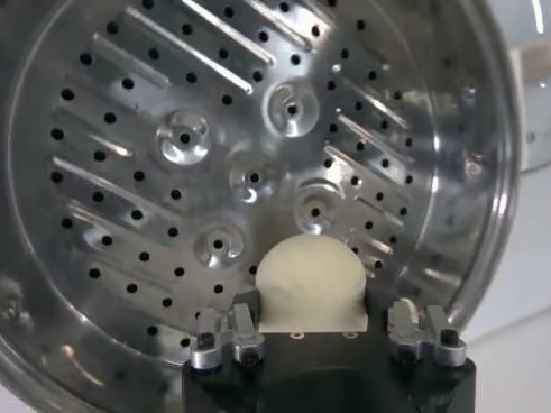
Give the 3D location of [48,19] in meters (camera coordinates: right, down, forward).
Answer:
(-0.116, -0.096, 0.199)

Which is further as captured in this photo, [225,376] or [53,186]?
[53,186]

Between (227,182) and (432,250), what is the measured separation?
154 mm

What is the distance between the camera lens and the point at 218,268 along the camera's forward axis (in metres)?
0.25

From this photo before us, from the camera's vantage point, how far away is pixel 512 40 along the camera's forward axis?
44.2cm

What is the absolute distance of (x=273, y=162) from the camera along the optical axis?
0.25 meters

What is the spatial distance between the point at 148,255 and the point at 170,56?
122mm

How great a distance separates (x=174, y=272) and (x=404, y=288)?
0.535 ft

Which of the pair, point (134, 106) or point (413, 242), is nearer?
point (134, 106)

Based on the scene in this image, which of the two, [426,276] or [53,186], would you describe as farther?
[426,276]

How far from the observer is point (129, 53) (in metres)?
0.22

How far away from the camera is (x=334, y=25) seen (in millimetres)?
242

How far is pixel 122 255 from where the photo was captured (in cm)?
23.4

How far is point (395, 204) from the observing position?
26.9 cm

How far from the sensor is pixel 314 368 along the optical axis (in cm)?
14.3

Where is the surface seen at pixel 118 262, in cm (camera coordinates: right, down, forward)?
(-9.6, 3.4, 23.4)

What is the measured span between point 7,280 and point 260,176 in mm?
147

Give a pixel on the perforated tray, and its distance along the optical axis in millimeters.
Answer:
[194,168], 235 millimeters
